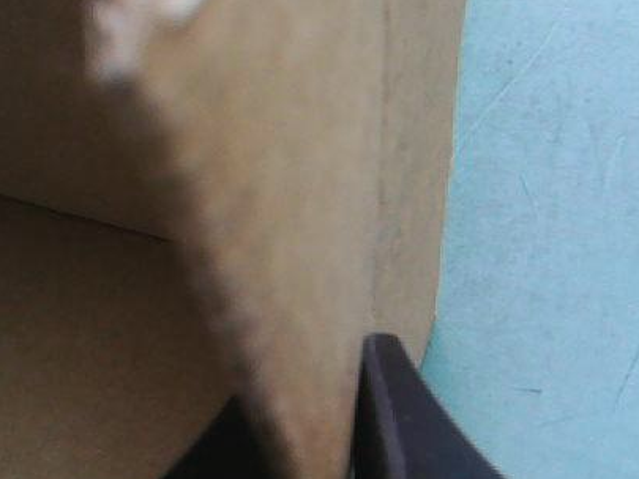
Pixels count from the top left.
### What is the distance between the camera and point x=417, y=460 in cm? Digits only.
8.4

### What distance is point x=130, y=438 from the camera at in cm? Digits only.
21.0

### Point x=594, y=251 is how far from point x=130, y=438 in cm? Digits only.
13.9

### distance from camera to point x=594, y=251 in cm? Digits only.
22.7

